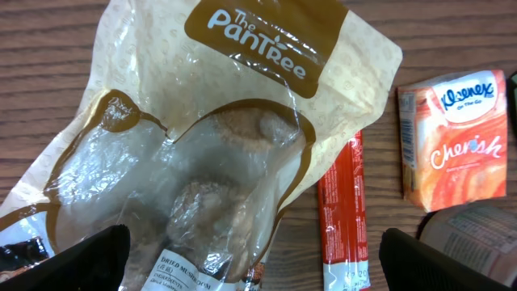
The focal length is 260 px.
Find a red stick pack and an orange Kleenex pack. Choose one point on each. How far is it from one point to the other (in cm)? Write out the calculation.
Red stick pack: at (343, 212), depth ≈ 16.0 cm
Orange Kleenex pack: at (452, 138), depth ≈ 14.6 cm
Difference across the image ≈ 7.2 cm
Depth difference = 16.0 - 14.6 = 1.4 cm
Distance = sqrt(difference across the image^2 + depth difference^2) = sqrt(7.2^2 + 1.4^2) = 7.3 cm
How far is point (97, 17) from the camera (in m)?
0.136
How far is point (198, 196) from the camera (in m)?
0.138
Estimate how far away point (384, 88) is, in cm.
15.3
